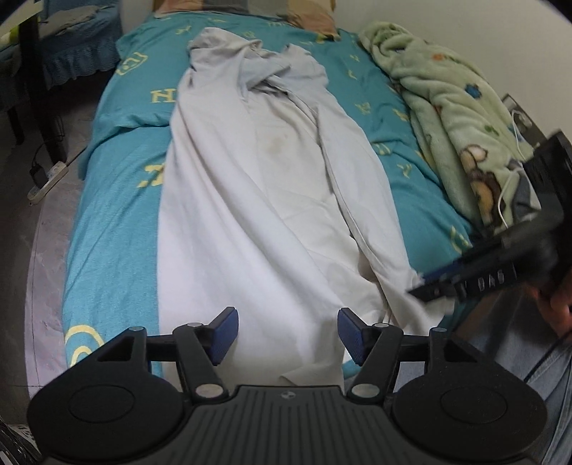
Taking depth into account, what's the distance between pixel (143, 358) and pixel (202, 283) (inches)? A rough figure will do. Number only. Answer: 6
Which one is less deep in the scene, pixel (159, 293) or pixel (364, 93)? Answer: pixel (159, 293)
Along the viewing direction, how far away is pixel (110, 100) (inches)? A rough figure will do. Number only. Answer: 13
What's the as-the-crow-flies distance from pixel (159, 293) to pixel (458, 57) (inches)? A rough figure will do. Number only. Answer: 36
